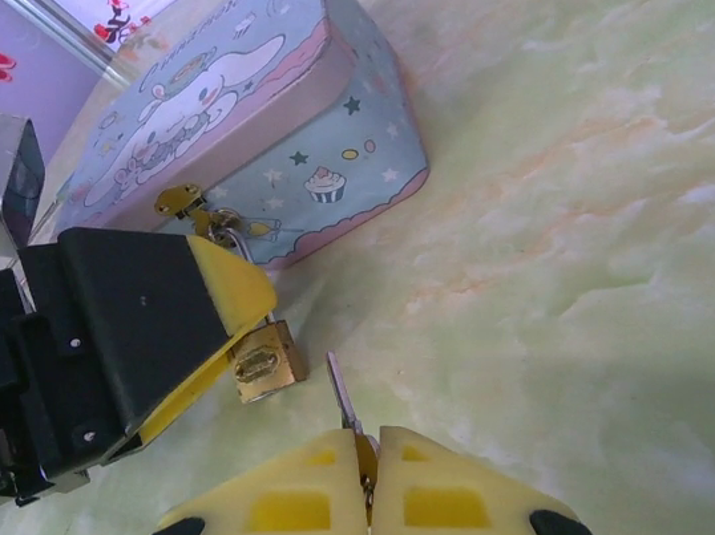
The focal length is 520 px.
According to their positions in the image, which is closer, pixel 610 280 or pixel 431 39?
pixel 610 280

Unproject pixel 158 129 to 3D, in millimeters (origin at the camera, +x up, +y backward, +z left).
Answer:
(64, -236, 92)

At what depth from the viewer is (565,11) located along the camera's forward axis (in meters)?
0.222

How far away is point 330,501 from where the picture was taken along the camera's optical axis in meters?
0.066

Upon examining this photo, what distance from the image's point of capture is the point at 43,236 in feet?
0.874

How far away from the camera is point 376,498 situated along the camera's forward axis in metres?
0.068

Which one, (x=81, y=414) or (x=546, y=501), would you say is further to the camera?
(x=81, y=414)

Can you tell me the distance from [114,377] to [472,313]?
0.368 ft

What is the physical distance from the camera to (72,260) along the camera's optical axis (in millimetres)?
144

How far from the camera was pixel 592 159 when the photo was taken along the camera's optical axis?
7.01 inches

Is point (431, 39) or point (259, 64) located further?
point (431, 39)

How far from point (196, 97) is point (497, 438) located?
184 mm

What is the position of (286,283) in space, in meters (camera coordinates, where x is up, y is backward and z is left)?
(-0.007, -0.247, 0.034)

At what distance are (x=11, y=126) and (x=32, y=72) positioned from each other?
70.4cm

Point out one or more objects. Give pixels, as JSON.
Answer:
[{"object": "key", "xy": [343, 394]}]

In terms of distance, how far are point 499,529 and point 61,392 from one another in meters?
0.121

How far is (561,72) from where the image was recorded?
8.11 inches

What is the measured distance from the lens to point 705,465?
0.394 feet
